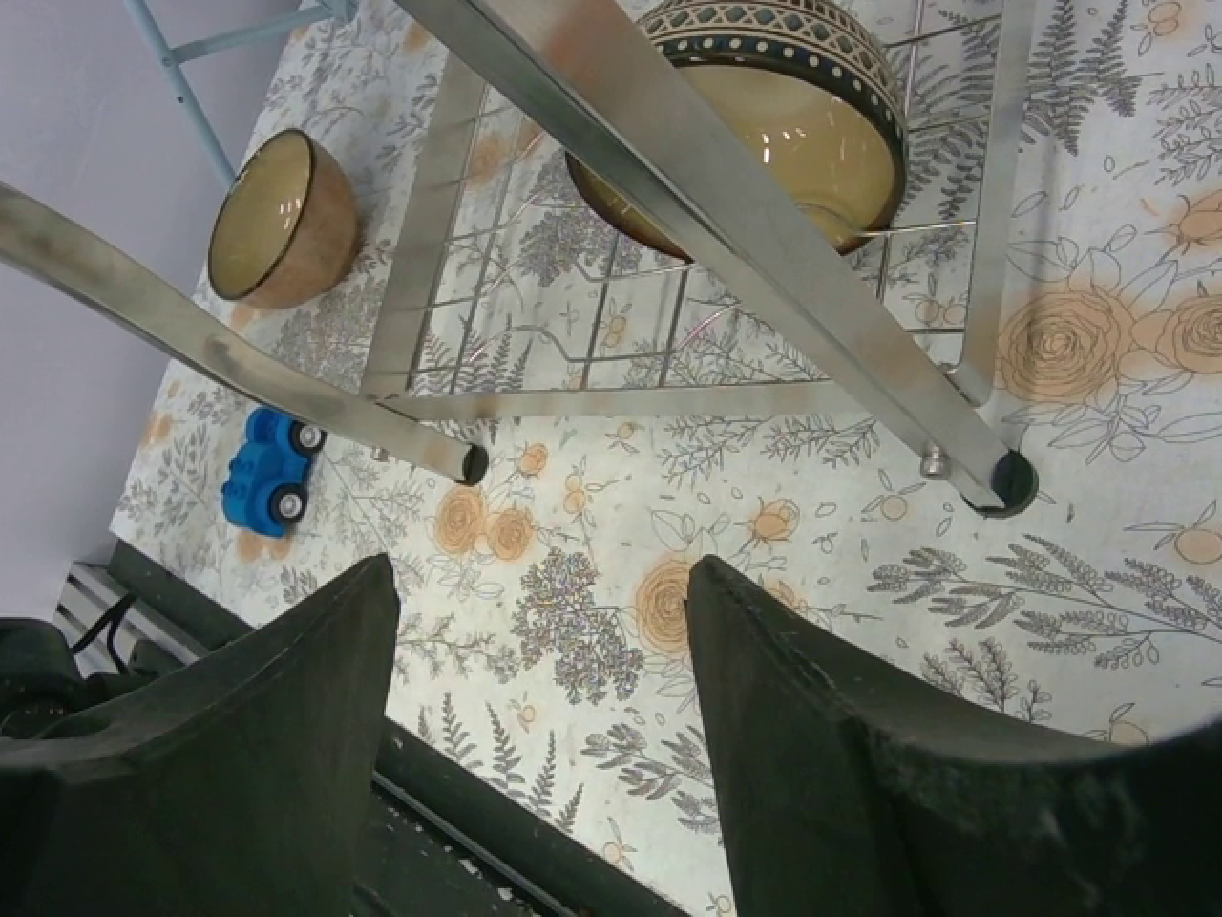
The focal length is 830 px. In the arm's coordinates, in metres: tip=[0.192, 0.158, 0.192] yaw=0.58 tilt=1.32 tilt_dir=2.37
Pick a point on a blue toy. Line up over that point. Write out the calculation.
Blue toy: pixel (264, 491)
Going straight down, the gripper lands at: (908, 667)
Error right in the image ≈ -0.374 m
Error up in the image ≈ 0.141 m
Image right, in the arm's axes = (cos(yaw), sin(yaw)) = (cos(0.58), sin(0.58)) = (0.836, 0.548)
Image up, in the arm's axes = (-sin(yaw), cos(yaw)) = (-0.548, 0.836)
Move = error right × image right + error up × image up = -0.374 × (0.836, 0.548) + 0.141 × (-0.548, 0.836) = (-0.390, -0.087) m
New position = tip + move = (0.192, 0.158) + (-0.390, -0.087) = (-0.198, 0.071) m
Length of the move = √((-0.390)² + (-0.087)²) = 0.400 m
Lined up to begin with (within 0.02 m)? 0.400 ≥ 0.02, so no
